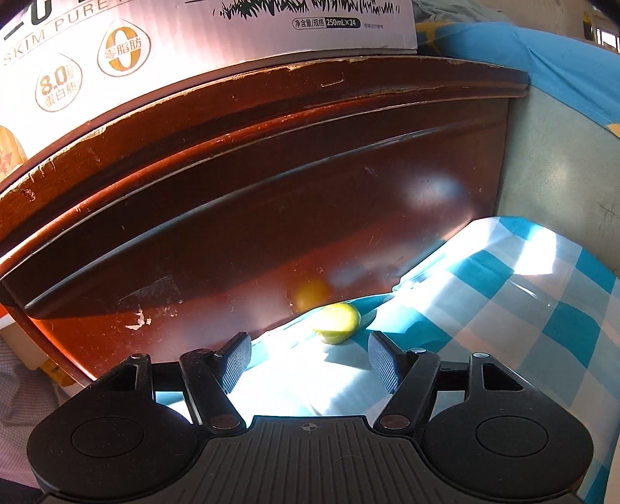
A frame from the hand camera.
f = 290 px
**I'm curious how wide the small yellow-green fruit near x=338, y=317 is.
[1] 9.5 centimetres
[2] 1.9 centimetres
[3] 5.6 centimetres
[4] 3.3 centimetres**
4

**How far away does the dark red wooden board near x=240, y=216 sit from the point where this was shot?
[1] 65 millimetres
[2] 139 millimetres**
2

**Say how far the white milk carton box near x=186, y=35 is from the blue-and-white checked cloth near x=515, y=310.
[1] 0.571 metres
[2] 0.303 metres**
2

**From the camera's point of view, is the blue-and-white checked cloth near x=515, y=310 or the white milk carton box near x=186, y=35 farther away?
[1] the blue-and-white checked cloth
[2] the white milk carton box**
1

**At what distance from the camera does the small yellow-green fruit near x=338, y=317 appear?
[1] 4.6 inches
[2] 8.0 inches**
2

